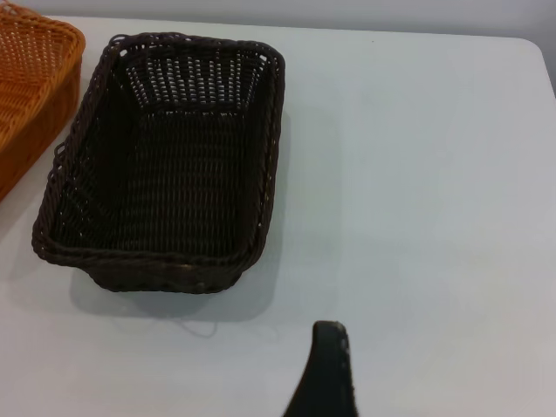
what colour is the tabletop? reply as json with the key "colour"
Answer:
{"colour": "white"}
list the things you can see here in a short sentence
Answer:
there's a dark woven basket, part of an orange-brown basket, a white tabletop and a black gripper tip.
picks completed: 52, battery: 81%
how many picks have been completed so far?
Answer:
52 picks
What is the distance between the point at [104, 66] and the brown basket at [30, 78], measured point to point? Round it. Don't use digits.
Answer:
six inches
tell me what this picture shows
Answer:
a dark woven basket sits empty on a white tabletop, with part of an orange-brown basket at the left edge and a black gripper tip at the bottom.
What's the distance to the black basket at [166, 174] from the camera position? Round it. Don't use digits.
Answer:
twenty-two inches
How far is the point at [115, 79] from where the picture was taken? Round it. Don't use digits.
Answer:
twenty-two inches
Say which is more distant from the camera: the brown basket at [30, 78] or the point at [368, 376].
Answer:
the brown basket at [30, 78]
